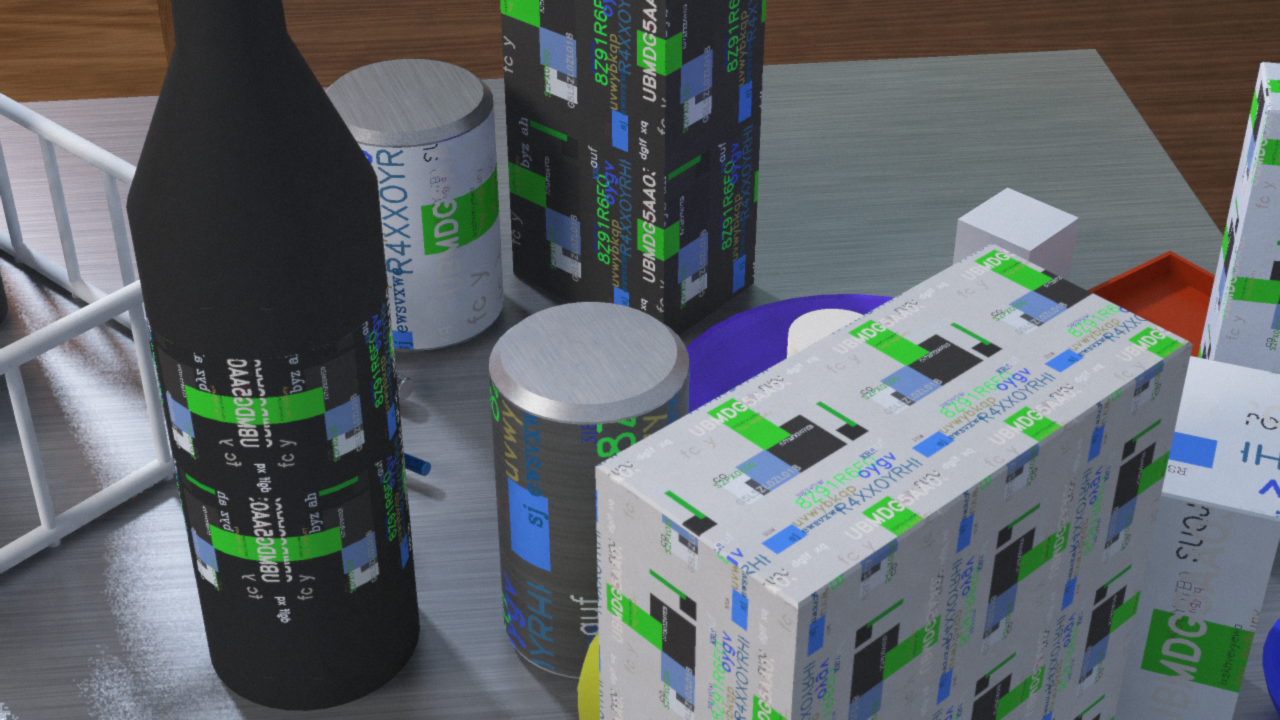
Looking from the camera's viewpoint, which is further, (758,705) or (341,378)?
(341,378)

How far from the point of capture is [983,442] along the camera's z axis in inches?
17.35

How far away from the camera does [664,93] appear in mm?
753

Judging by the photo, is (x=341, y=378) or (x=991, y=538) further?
(x=341, y=378)

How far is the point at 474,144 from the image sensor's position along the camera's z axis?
2.544 ft

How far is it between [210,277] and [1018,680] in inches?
10.05

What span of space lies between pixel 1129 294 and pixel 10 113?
50.6cm

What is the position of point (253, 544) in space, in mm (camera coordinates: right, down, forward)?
(-125, 60, 605)

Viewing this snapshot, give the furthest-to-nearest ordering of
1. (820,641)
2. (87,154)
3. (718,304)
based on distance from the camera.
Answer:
(718,304)
(87,154)
(820,641)

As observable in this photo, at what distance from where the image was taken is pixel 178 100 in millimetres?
536

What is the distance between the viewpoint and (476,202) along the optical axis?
791 millimetres

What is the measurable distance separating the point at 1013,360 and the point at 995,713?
9.6 centimetres

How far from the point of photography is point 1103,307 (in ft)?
1.60

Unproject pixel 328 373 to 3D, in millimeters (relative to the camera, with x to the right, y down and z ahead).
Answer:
(-96, 4, 574)

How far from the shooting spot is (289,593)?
61.7 centimetres

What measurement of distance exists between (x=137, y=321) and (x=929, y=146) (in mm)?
444

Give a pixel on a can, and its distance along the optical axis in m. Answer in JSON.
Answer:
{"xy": [431, 195], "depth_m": 0.774}

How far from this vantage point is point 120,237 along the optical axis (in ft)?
2.64
